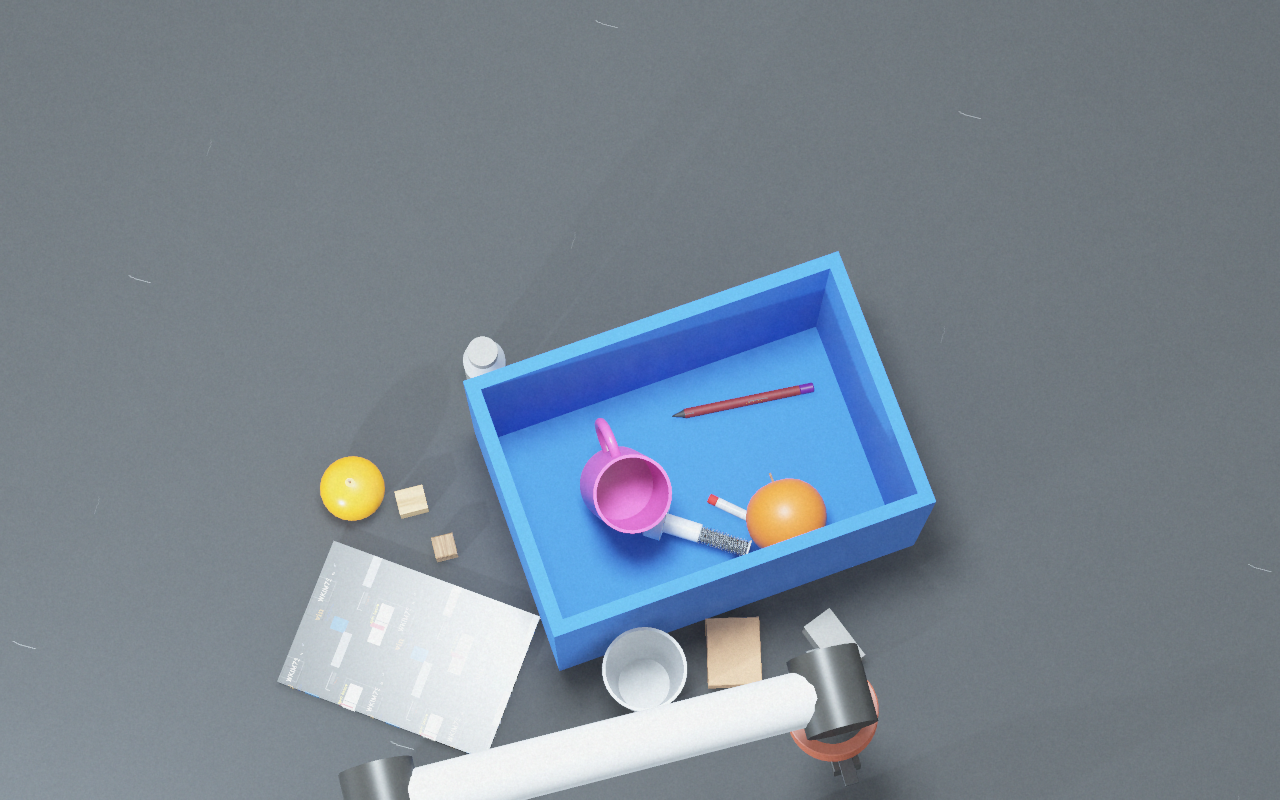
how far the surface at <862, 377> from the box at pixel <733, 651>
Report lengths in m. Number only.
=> 0.31
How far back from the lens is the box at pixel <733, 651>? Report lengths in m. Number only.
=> 2.88
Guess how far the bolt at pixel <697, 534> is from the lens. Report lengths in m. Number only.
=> 2.90
